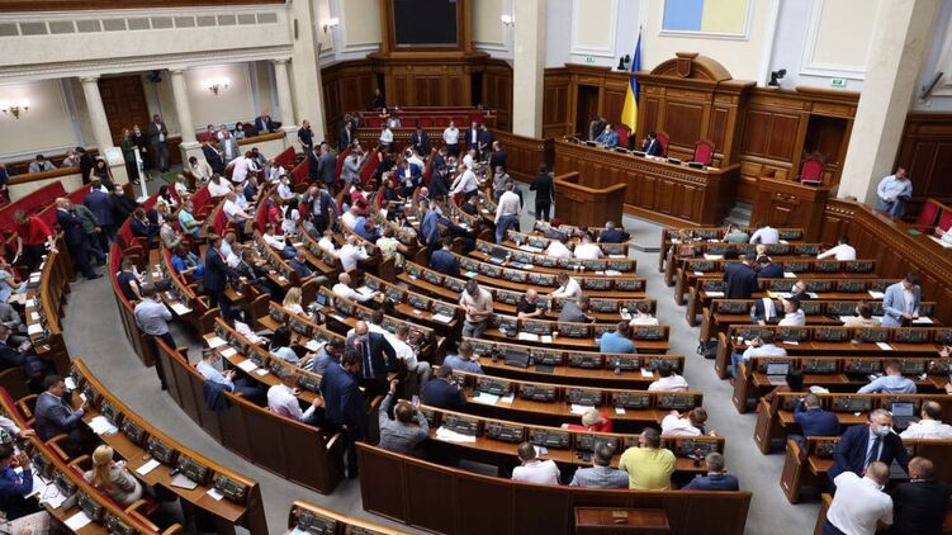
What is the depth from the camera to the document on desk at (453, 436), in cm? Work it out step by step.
Edges: (435, 431), (475, 442)
True size across the view ~ 41.0 cm
Size in the image = sqrt((475 - 435)**2 + (442 - 431)**2) = 41 px
Focal length ~ 640 px
Depth = focal length * true size / size in the image = 640 * 41.0 / 41 = 640.0 cm
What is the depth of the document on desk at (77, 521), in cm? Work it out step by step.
Edges: (67, 527), (87, 515)
True size across the view ~ 18.9 cm
Size in the image = sqrt((87 - 67)**2 + (527 - 515)**2) = 23 px
Depth = focal length * true size / size in the image = 640 * 18.9 / 23 = 525.9 cm
